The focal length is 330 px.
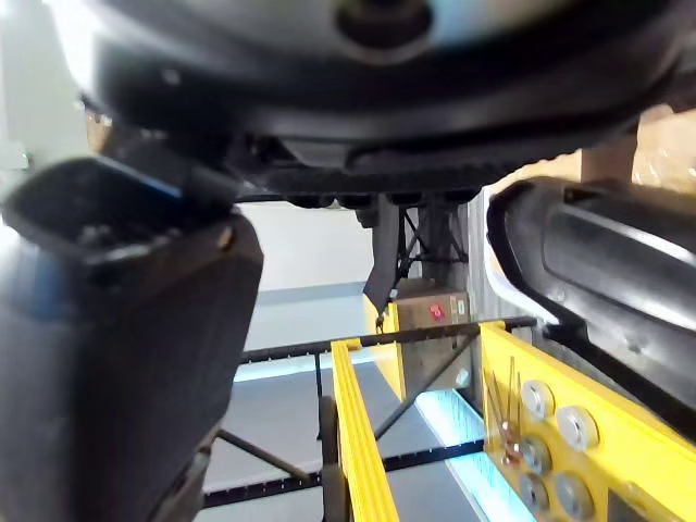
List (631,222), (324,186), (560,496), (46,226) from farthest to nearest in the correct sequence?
(560,496) → (631,222) → (324,186) → (46,226)

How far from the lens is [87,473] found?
0.04 meters

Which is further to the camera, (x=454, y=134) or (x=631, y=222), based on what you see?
(x=631, y=222)

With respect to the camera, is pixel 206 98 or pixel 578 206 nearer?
pixel 206 98

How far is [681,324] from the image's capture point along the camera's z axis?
0.377 ft

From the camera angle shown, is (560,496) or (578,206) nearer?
(578,206)

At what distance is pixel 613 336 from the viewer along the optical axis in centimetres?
13.9

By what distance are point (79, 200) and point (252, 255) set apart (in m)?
0.03

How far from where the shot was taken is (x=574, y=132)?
0.06 meters

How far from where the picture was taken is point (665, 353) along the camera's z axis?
0.409 feet

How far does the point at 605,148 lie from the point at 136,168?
30.3 centimetres

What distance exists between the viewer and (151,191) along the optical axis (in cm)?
5.2

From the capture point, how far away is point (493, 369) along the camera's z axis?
1007 millimetres

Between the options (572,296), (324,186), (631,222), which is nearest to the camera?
(324,186)

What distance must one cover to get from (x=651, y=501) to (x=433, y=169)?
0.81 meters

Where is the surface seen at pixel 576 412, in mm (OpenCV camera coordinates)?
(478, 305, 706)

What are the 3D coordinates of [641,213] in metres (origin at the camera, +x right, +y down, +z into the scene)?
(0.078, -0.016, 0.089)

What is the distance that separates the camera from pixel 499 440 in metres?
0.99

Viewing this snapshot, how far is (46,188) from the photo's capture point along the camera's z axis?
0.04 metres

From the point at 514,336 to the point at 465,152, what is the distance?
98.2 cm

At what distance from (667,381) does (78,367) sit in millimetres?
183

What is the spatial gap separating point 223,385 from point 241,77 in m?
0.05

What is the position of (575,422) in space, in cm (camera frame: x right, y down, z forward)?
(47.0, 32.3, 69.8)
